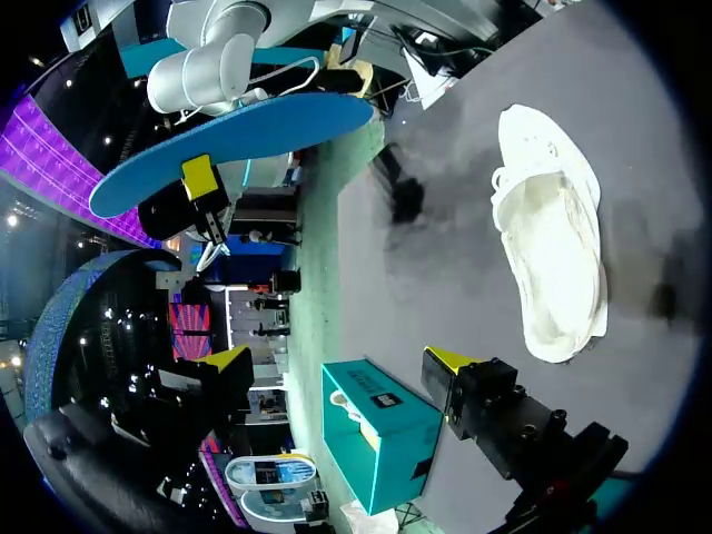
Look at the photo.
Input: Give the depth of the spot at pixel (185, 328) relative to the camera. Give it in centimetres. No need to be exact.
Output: 532 centimeters
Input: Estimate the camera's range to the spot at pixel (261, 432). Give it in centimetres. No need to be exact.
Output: 545 centimeters
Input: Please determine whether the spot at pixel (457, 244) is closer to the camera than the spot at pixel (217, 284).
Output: yes
